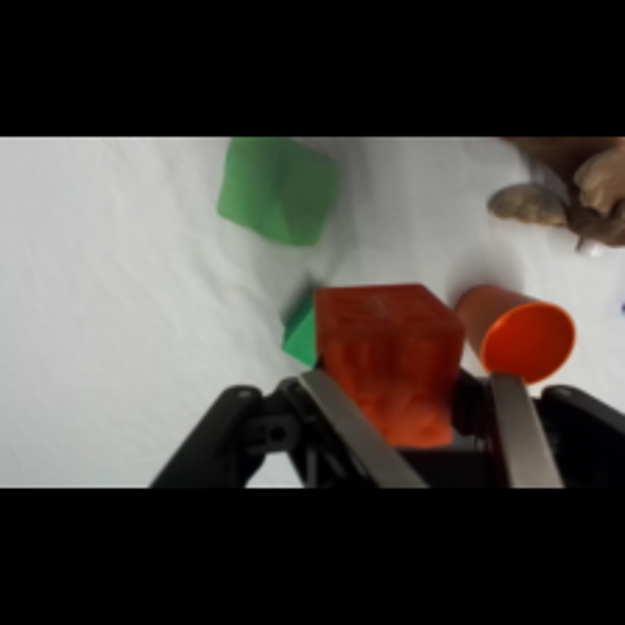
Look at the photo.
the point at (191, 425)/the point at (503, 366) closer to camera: The point at (503, 366)
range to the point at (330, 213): 32.2 centimetres
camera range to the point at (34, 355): 36.7 centimetres
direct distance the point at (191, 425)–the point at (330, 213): 29.4 centimetres
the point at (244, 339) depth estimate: 36.7 centimetres
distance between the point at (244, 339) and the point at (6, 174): 26.0 centimetres
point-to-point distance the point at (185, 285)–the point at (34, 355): 19.0 centimetres
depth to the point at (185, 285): 34.4 centimetres
